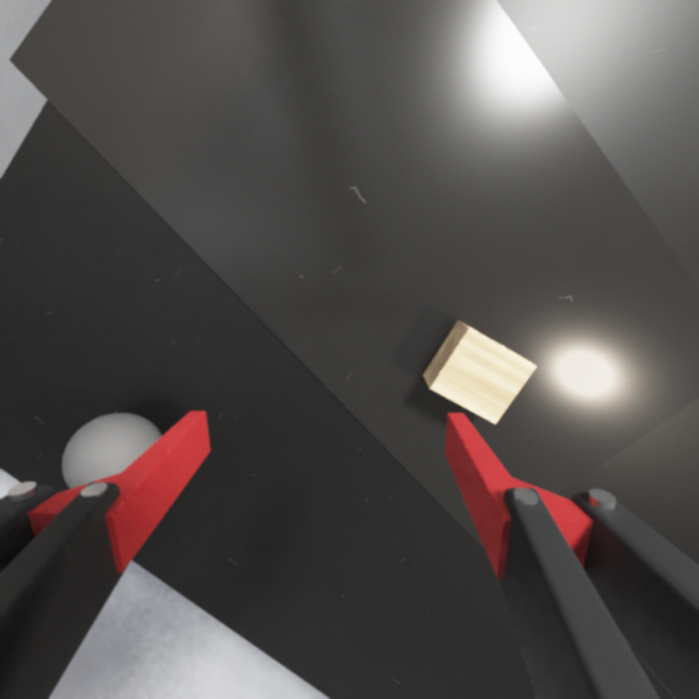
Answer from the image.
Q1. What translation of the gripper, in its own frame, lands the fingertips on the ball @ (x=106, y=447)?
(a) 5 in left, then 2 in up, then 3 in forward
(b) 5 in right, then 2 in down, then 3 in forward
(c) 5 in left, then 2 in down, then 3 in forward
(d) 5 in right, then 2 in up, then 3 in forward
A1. (c) 5 in left, then 2 in down, then 3 in forward

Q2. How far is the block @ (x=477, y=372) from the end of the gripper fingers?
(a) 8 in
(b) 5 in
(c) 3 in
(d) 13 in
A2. (b) 5 in

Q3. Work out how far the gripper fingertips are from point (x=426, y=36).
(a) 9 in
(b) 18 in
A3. (a) 9 in

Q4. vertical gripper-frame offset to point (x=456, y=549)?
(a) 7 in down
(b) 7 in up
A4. (a) 7 in down

